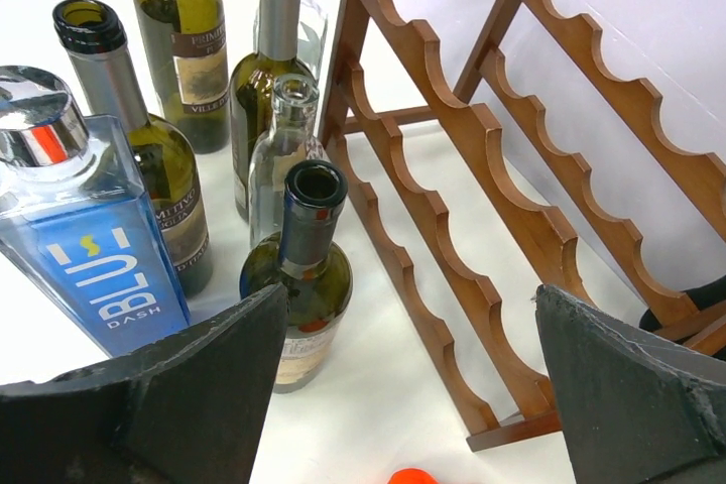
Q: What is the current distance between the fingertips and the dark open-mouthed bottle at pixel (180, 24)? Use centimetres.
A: 38.1 centimetres
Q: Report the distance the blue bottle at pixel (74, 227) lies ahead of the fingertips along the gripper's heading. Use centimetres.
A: 4.4 centimetres
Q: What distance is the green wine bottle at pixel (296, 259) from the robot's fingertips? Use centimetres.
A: 11.2 centimetres
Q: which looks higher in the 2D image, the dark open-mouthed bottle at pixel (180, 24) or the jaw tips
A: The dark open-mouthed bottle at pixel (180, 24)
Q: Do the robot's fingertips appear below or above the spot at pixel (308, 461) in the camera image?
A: Above
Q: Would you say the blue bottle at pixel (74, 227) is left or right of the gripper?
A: Left
